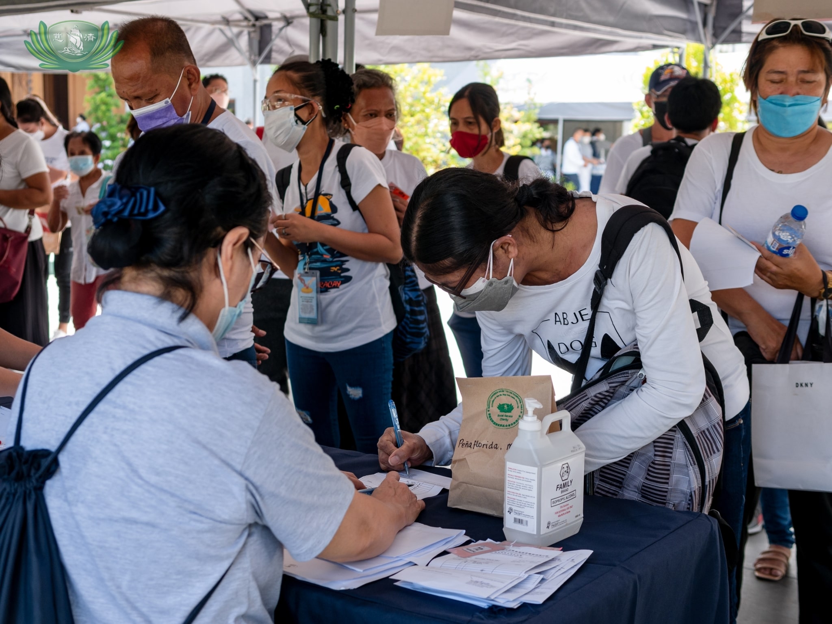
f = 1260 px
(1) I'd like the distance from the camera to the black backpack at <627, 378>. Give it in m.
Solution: 2.442 m, roughly.
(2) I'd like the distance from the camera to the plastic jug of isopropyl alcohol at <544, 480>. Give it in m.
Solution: 2.058 m, roughly.
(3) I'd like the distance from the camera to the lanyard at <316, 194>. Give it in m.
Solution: 3.428 m, roughly.
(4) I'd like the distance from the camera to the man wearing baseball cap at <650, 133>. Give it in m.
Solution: 4.733 m, roughly.
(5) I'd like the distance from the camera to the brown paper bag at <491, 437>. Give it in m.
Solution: 2.275 m, roughly.
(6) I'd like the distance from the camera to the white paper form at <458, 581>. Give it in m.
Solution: 1.949 m, roughly.
